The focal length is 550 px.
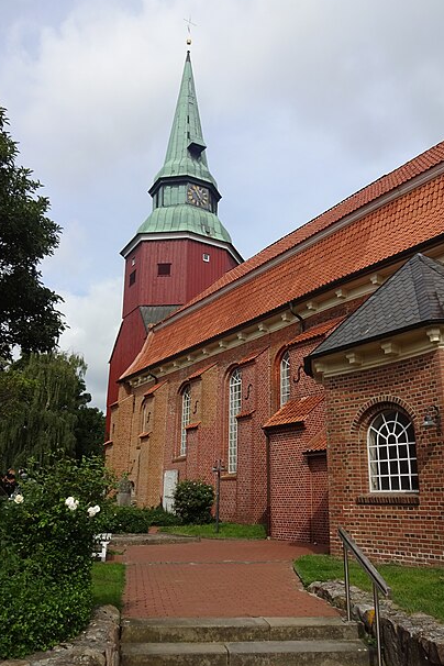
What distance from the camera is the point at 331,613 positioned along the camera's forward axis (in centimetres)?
635

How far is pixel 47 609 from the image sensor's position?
13.8ft

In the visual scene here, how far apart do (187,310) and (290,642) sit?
74.5 feet

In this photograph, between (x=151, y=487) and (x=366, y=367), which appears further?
(x=151, y=487)

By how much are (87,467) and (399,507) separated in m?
5.53

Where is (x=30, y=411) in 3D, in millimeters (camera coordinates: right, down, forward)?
(-11770, 4826, 33632)

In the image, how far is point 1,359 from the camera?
13178mm

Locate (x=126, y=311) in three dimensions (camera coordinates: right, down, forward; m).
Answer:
(-6.04, -1.36, 34.99)

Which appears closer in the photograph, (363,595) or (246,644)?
(246,644)

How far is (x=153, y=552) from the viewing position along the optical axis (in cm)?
1221

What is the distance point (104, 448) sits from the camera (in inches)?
1285

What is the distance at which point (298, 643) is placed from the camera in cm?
557

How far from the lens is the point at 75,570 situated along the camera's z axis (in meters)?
5.30

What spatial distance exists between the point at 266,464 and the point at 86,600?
12753 mm

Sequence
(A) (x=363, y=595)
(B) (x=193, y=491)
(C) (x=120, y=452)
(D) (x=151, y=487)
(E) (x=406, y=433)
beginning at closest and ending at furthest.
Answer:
(A) (x=363, y=595) < (E) (x=406, y=433) < (B) (x=193, y=491) < (D) (x=151, y=487) < (C) (x=120, y=452)

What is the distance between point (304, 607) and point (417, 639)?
2085mm

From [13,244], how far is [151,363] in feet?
51.9

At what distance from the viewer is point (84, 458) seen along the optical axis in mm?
6189

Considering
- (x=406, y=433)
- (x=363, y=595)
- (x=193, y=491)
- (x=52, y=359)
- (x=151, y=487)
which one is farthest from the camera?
(x=52, y=359)

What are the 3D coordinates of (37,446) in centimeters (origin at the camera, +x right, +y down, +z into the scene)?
(-1117, 691, 3321)

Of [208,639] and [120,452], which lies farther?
[120,452]

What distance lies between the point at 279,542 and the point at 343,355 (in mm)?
5880

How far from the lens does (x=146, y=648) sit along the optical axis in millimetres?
5310
